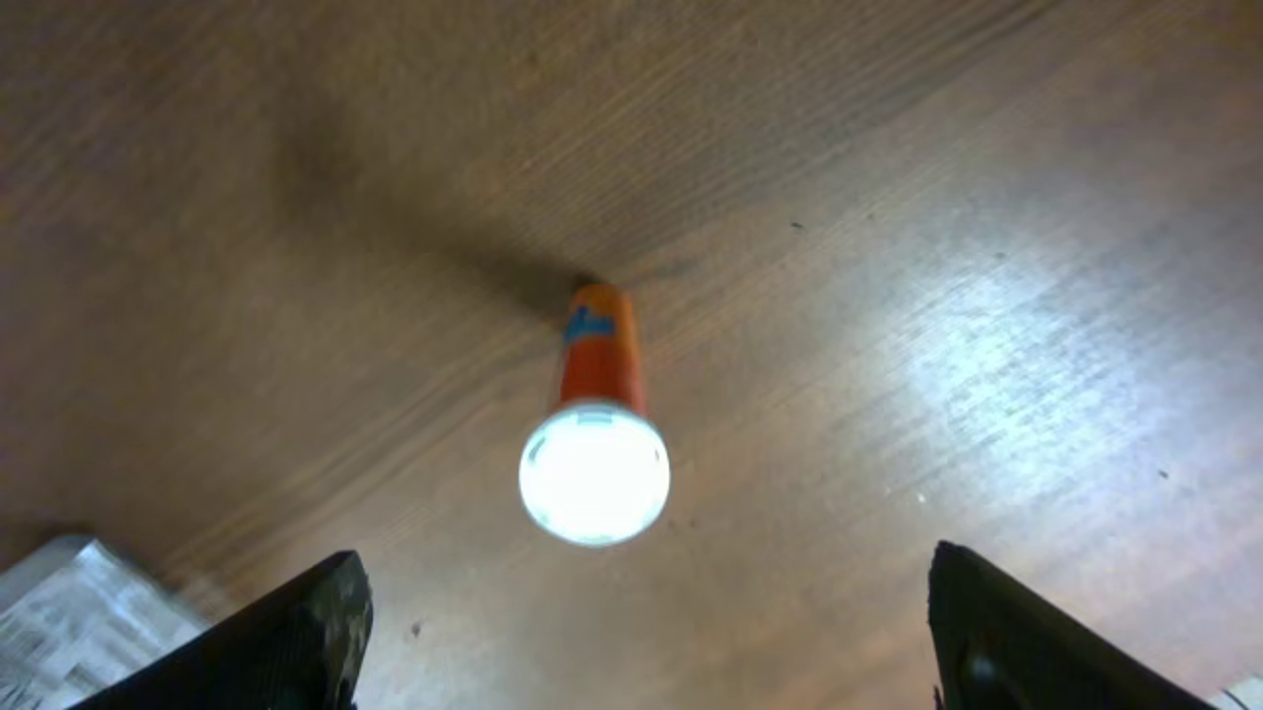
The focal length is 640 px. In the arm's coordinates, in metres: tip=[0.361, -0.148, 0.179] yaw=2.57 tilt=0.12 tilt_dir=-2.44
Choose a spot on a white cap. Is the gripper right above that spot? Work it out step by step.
White cap: pixel (594, 474)
Spot straight below the gripper: (618, 432)
Error right in the image ≈ -0.006 m
Error up in the image ≈ -0.011 m
Image right, in the arm's axes = (cos(yaw), sin(yaw)) = (cos(2.57), sin(2.57)) = (-0.841, 0.541)
Image up, in the arm's axes = (-sin(yaw), cos(yaw)) = (-0.541, -0.841)
Move = error right × image right + error up × image up = -0.006 × (-0.841, 0.541) + (-0.011) × (-0.541, -0.841) = (0.011, 0.006) m
New position = tip + move = (0.361, -0.148) + (0.011, 0.006) = (0.372, -0.142) m
Length of the move = √(0.011² + 0.006²) = 0.013 m
Lined up (within 0.02 m)? 0.013 < 0.02, so yes
